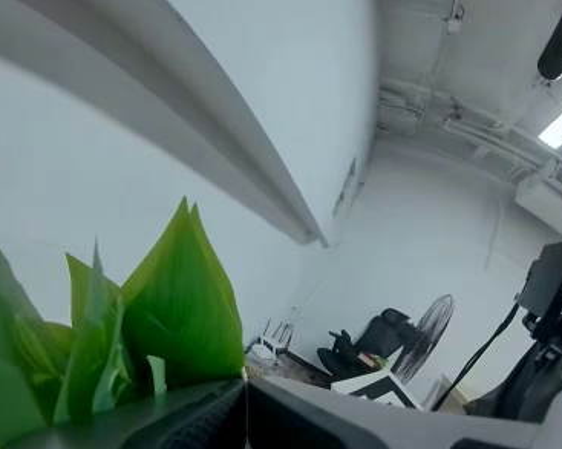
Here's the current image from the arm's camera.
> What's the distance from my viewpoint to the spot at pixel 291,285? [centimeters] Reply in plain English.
From the lens, the spot at pixel 291,285 is about 231.1 centimeters away.
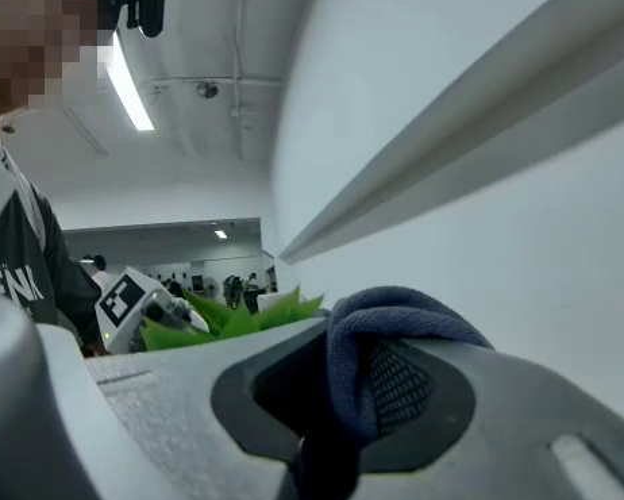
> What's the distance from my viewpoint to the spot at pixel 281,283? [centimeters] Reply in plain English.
From the lens, the spot at pixel 281,283 is about 333.4 centimeters away.
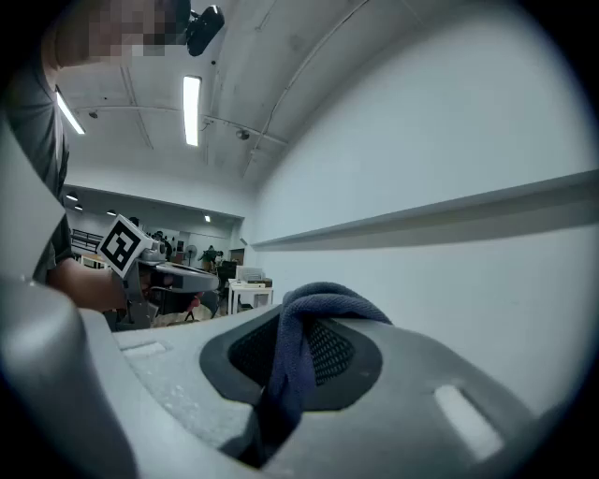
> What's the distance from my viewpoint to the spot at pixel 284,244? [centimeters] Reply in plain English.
From the lens, the spot at pixel 284,244 is about 205.6 centimeters away.
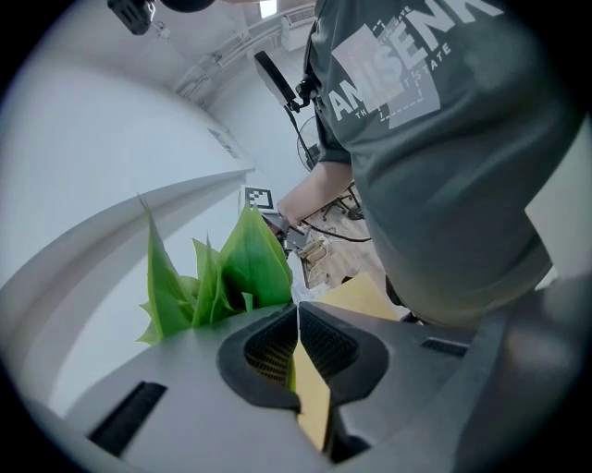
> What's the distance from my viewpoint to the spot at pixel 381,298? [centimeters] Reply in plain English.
From the lens, the spot at pixel 381,298 is about 40.4 centimeters away.
